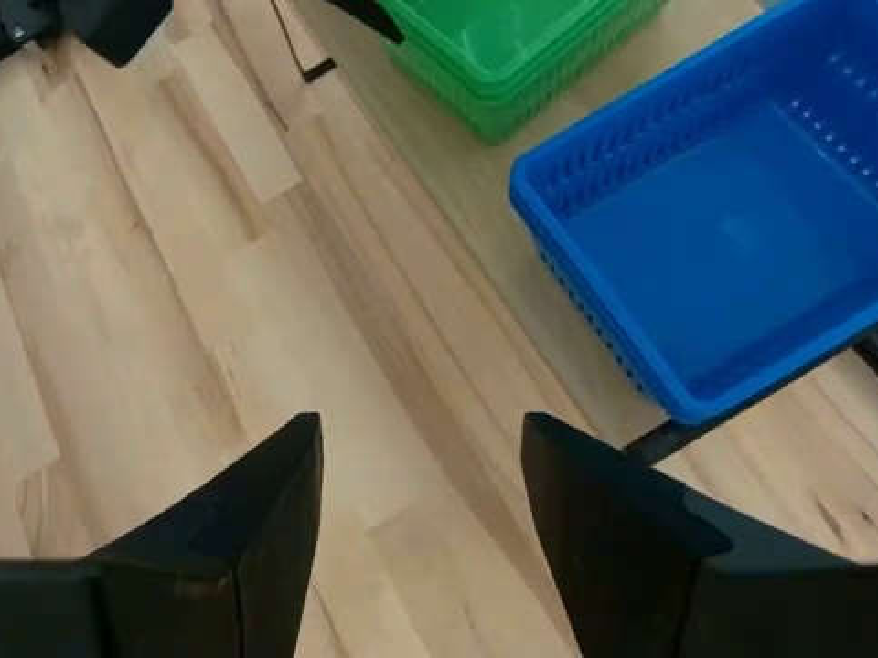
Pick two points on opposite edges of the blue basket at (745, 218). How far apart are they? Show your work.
Real size ~ 11.9 cm
Edges: (689, 57), (854, 340)
Size in the image = sqrt((854 - 689)**2 + (340 - 57)**2) = 328 px
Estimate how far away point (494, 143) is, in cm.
30.1
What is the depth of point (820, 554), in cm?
6.1
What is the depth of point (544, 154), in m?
0.23
